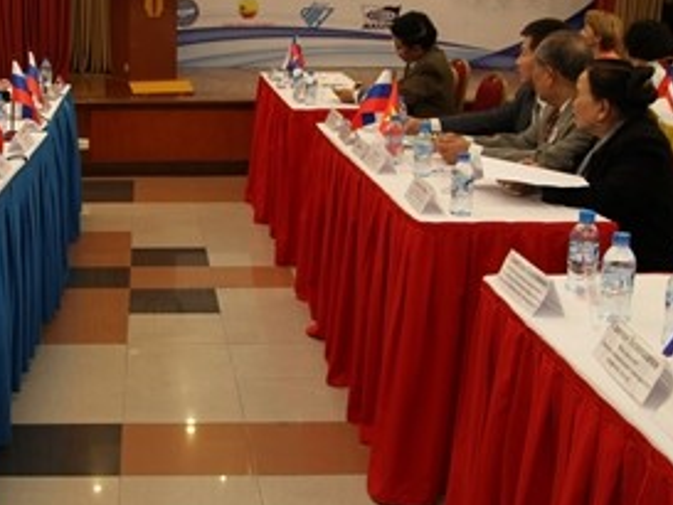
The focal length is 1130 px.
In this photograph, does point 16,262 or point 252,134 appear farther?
point 252,134

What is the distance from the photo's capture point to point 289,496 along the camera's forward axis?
305 cm

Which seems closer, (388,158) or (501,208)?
(501,208)

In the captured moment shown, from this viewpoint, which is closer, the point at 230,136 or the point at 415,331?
the point at 415,331

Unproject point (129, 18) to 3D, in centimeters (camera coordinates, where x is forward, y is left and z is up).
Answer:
(720, 134, 152)

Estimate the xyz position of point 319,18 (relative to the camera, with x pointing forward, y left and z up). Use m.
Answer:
(9.02, 0.15, 1.86)

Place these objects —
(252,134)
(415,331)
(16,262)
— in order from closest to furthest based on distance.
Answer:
(415,331) < (16,262) < (252,134)

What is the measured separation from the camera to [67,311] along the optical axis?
14.9ft

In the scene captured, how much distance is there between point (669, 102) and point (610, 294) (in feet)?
11.8

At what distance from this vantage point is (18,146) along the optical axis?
13.5 ft

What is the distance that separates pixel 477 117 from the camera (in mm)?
4983

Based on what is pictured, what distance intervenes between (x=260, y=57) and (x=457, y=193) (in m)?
6.15

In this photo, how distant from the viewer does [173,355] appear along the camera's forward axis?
13.4 feet

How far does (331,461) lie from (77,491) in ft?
2.44

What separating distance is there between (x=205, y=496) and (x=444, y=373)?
72 cm

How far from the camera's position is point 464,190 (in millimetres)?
3108

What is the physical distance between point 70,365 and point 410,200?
148 centimetres

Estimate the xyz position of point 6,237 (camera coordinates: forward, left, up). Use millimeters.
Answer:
(3344, 1008, 45)

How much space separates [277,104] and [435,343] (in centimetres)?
313

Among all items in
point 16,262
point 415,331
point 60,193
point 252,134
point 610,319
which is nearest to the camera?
point 610,319

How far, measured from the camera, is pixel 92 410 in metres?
3.55

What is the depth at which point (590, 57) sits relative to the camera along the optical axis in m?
3.84

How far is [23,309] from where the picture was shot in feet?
12.1
